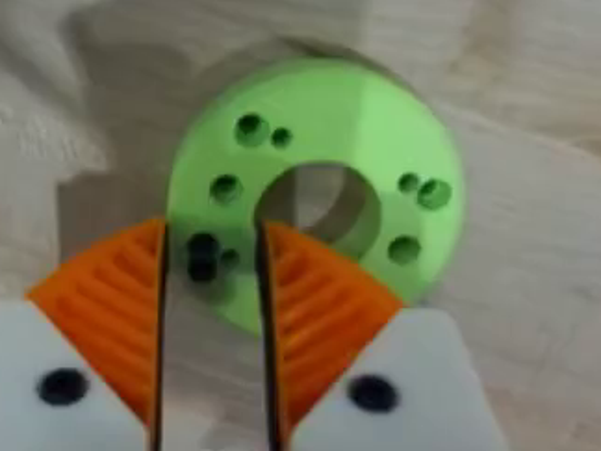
Query: What's the camera depth reading for the screw at pixel [203, 257]? (in metres) Round it. Number only.
Result: 0.21
Query: How far is the lime-green disc at pixel [316, 210] from where the picture was taken? (in metres) Round it. Number only.
Result: 0.22
Query: I want to know how far the surface at [236, 12] is from the camera. (in metres) Round it. Number only.
Result: 0.19
Query: Depth of the surface at [555, 262] from the viewer? (in metres) Round it. Number only.
Result: 0.25
Query: What is the distance between the camera and the surface at [366, 145]? (in metres) Round it. Number only.
Result: 0.19
